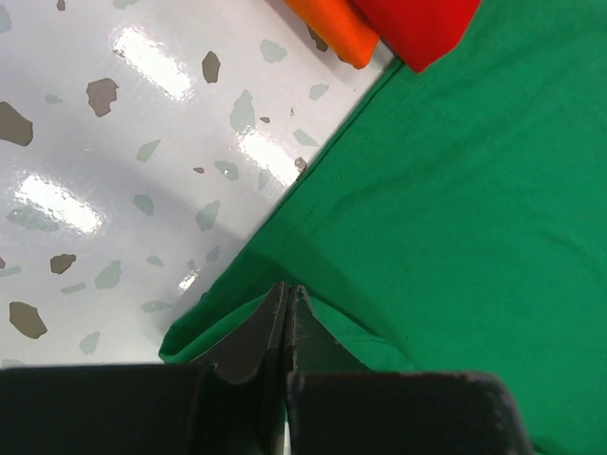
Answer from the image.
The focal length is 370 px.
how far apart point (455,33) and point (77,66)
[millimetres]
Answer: 167 millimetres
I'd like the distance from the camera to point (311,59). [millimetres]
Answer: 187 millimetres
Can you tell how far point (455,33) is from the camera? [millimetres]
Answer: 165 millimetres
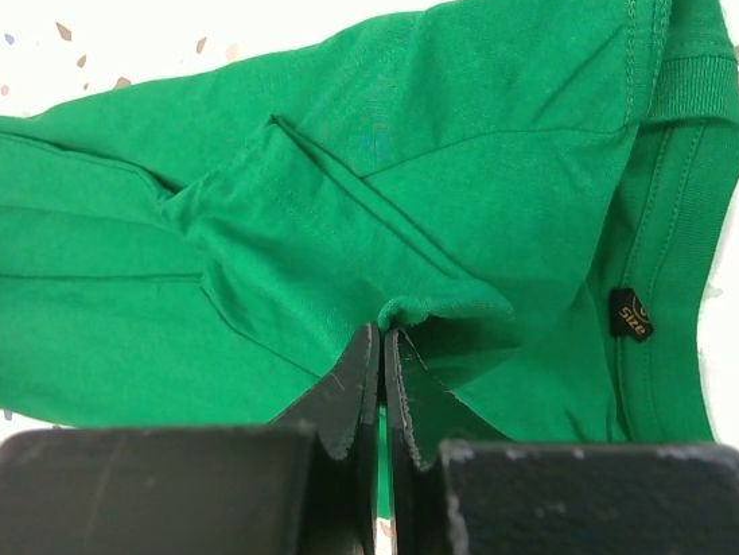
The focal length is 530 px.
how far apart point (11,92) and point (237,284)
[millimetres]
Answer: 215 millimetres
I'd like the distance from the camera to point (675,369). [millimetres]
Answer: 180 millimetres
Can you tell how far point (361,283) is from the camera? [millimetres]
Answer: 224 millimetres
